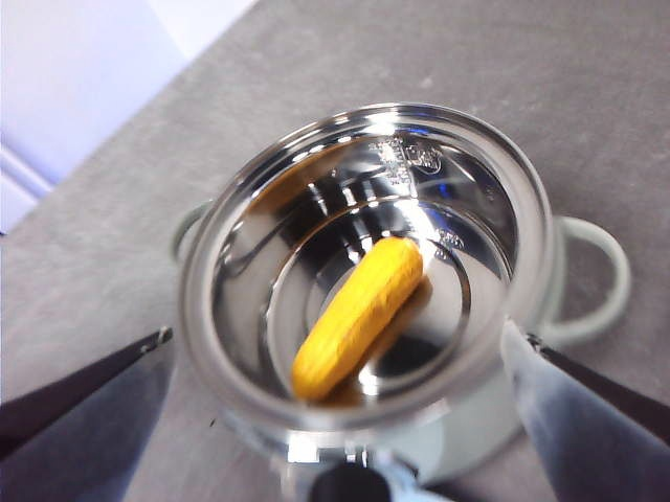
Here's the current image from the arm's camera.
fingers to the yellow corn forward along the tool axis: 168 mm
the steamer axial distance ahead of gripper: 196 mm
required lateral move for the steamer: Right
